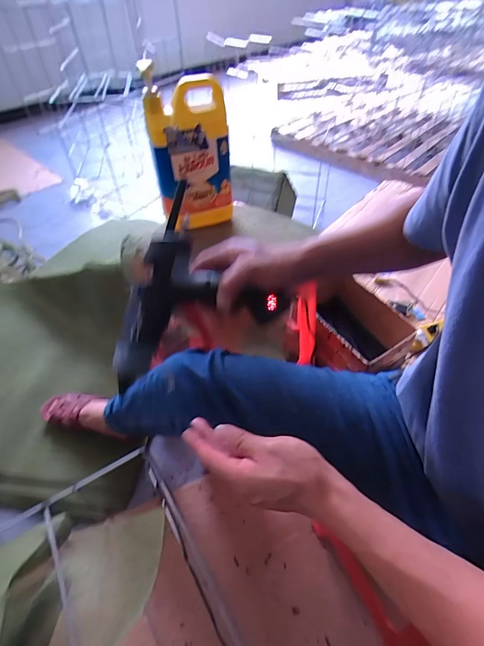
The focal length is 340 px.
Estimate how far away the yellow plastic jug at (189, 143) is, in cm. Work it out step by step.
Edge pixels: (180, 79), (201, 228)
Physical span ≈ 28.5 cm
Span in pixels = √((201 − 180)² + (228 − 79)²) = 150 px
Distance from the camera = focal length × physical span / span in pixels = 340 × 28.5 / 150 = 64.6 cm
